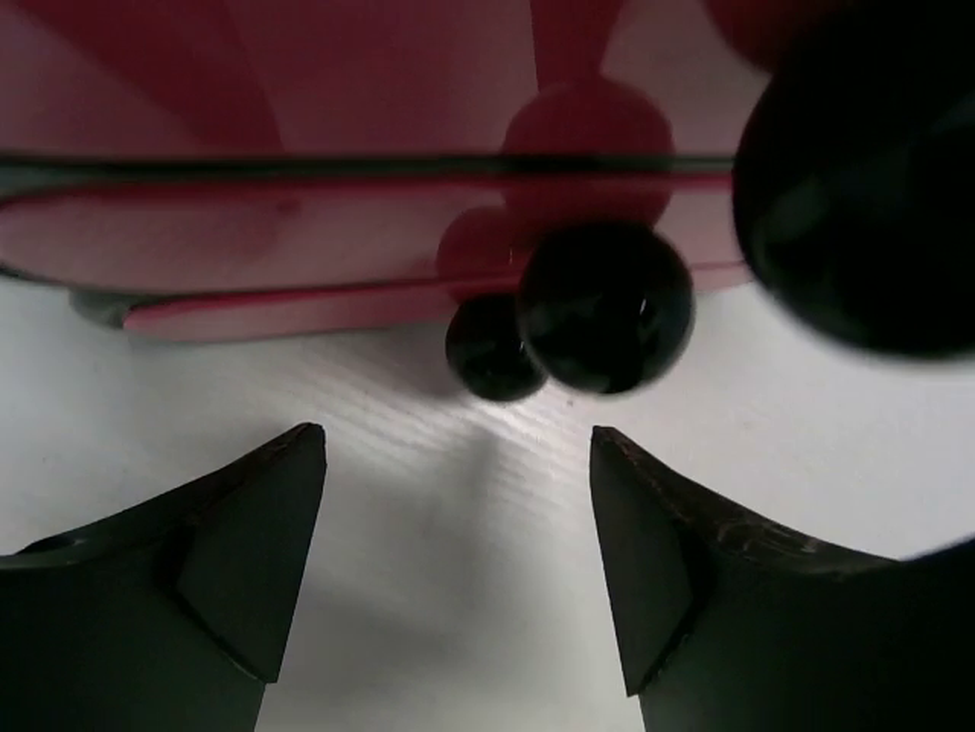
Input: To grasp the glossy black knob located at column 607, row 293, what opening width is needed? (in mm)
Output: Approximately 28 mm.
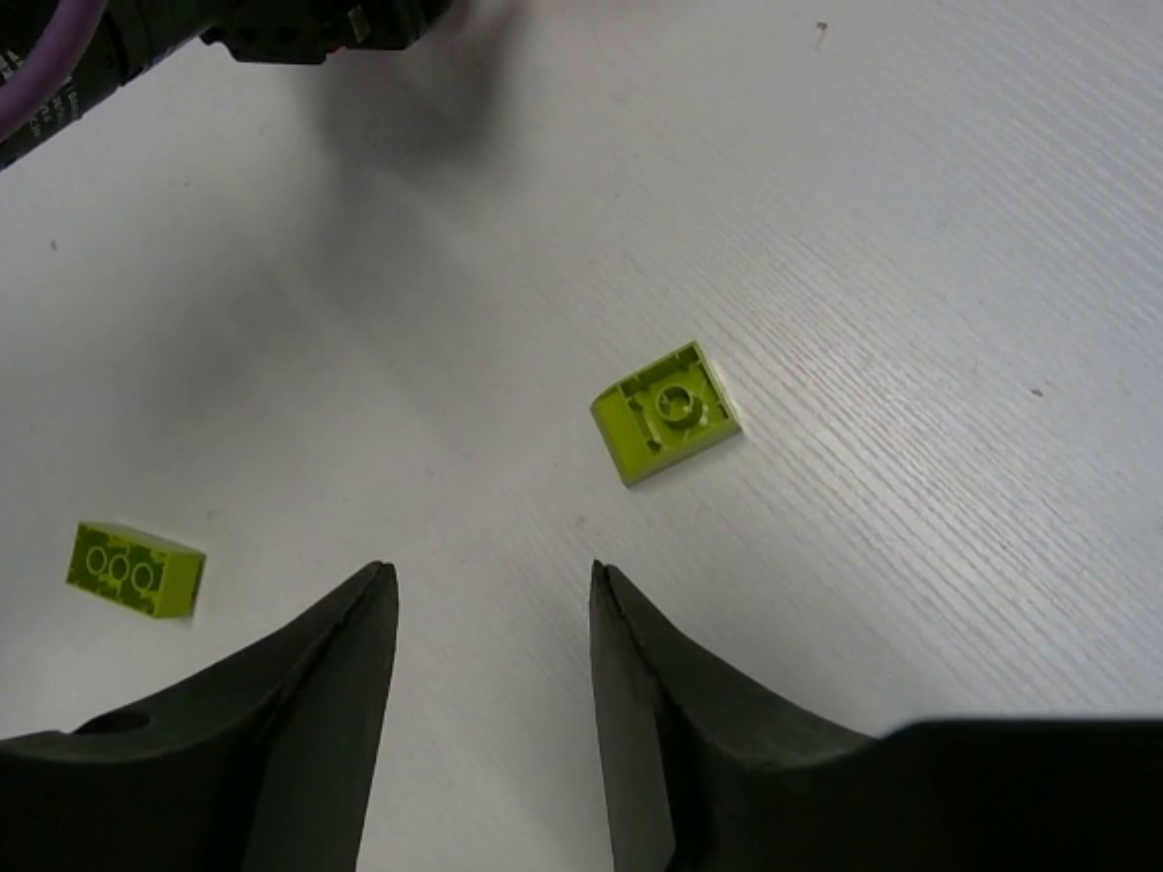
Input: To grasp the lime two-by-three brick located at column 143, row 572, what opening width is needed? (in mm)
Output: Approximately 35 mm.
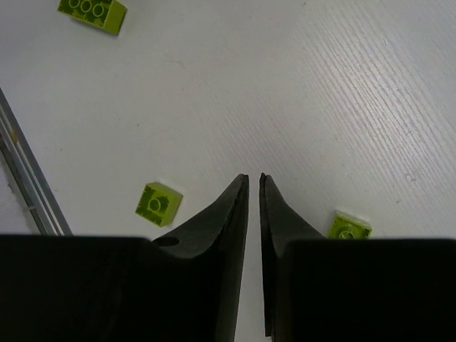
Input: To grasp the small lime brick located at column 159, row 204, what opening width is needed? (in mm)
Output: Approximately 37 mm.
